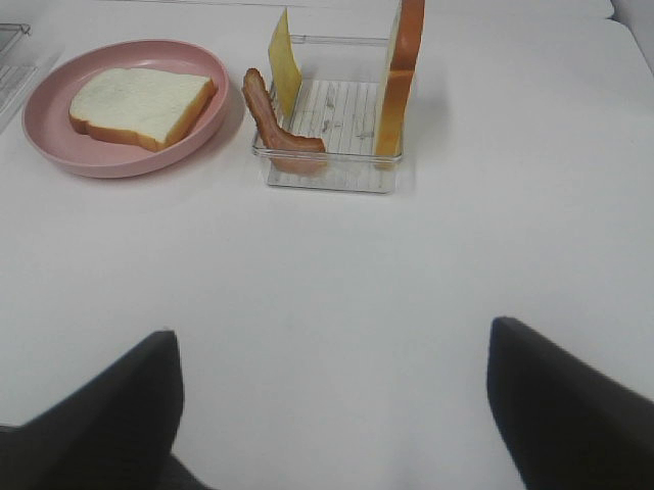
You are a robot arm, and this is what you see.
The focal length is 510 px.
<question>On which side, left or right, of the fingers is the bacon strip? Tell me briefly.</question>
<answer>Hmm, left.</answer>
<question>What is the depth gap between the gripper fingertips and the bacon strip, along the approach direction only? Tell me briefly.</question>
<answer>Looks like 35.8 cm.</answer>
